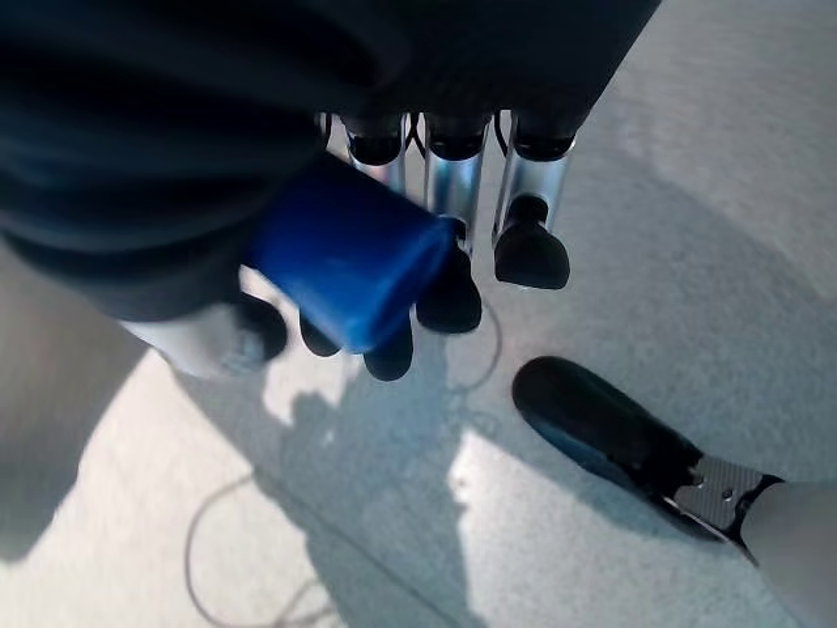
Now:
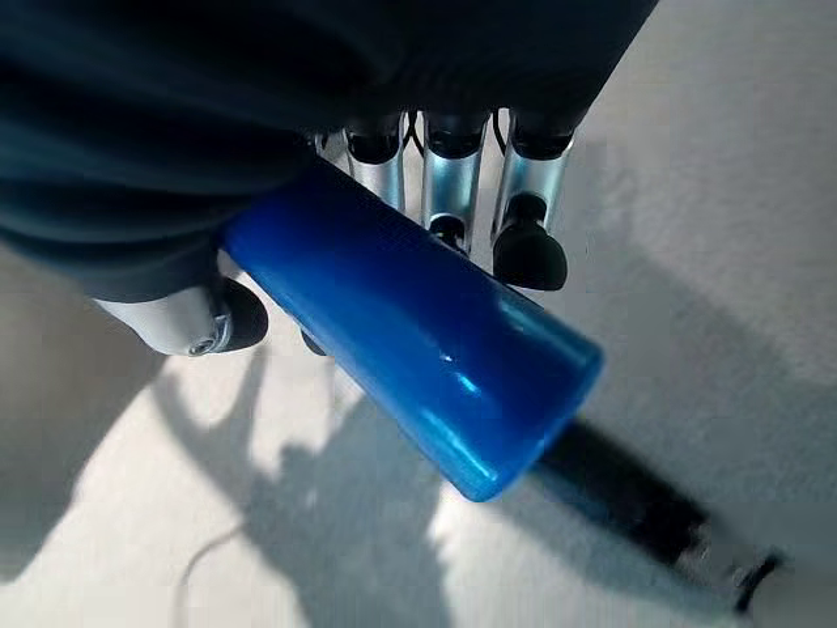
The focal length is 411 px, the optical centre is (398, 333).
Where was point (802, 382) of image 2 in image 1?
[808, 322]
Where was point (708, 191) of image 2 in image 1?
[710, 128]
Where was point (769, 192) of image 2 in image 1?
[774, 127]
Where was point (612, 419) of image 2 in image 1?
[613, 367]
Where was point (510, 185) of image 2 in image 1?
on the gripper
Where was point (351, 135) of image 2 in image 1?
on the gripper
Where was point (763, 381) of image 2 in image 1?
[767, 322]
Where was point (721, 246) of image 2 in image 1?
[724, 185]
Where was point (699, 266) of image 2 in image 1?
[701, 207]
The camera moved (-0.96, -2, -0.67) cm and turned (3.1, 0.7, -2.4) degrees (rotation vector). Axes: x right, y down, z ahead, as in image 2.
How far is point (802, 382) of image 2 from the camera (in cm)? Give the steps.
Match in image 1: (808, 322)
Lens distortion: small
With the camera's turn undone = (808, 322) rotated by (-3.1, -0.7, 2.4) degrees = (798, 361)
Shift in y = 361 - 382 = -21 px
Pixels from centre = 361 - 333 = 28 px
Depth = (focal length · move down - pixels from centre · move ahead) / shift = (411 · (-2) - 28 · (-0.67)) / (-21) = (-822 - (-18.76)) / (-21) = -803.24 / (-21) = 38.2 cm
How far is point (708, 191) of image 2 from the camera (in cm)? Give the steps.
Match in image 1: (710, 128)
Lens distortion: small
With the camera's turn undone = (710, 128) rotated by (-3.1, -0.7, 2.4) degrees = (702, 169)
Shift in y = 169 - 191 = -22 px
Pixels from centre = 169 - 333 = -164 px
Depth = (focal length · move down - pixels from centre · move ahead) / shift = (411 · (-2) - (-164) · (-0.67)) / (-22) = (-822 - 109.88) / (-22) = -931.88 / (-22) = 42.4 cm
